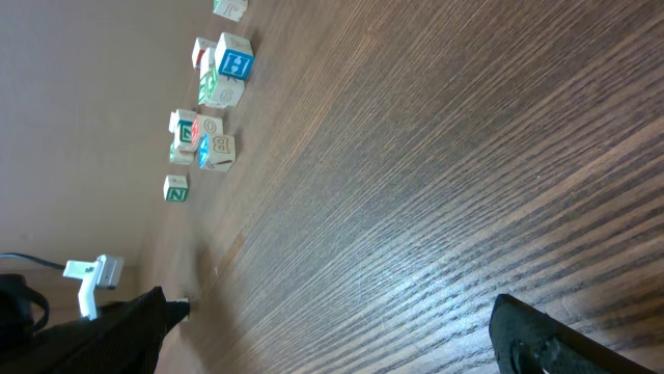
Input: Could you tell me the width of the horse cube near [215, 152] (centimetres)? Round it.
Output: roughly 4 cm
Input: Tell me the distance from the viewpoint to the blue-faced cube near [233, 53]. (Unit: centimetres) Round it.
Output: roughly 33 cm
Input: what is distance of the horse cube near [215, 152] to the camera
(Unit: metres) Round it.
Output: roughly 0.35 m
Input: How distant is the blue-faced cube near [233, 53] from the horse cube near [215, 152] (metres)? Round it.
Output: roughly 0.10 m
